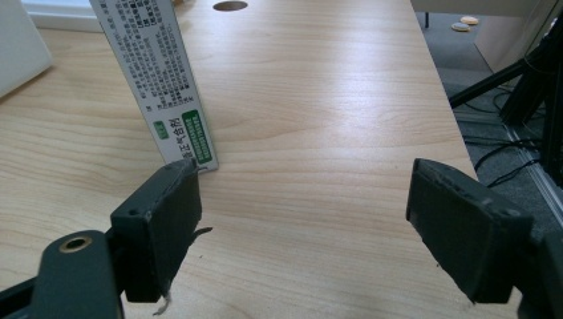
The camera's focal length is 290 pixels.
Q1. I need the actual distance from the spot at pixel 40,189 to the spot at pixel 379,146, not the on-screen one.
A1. 20.5 centimetres

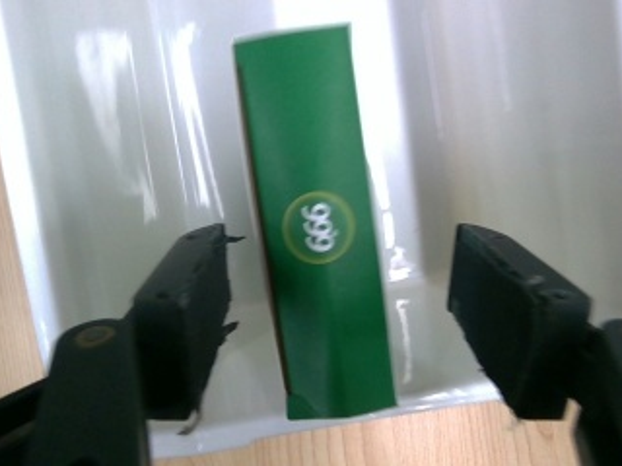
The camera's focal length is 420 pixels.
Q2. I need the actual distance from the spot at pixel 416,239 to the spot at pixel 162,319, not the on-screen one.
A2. 19.3 centimetres

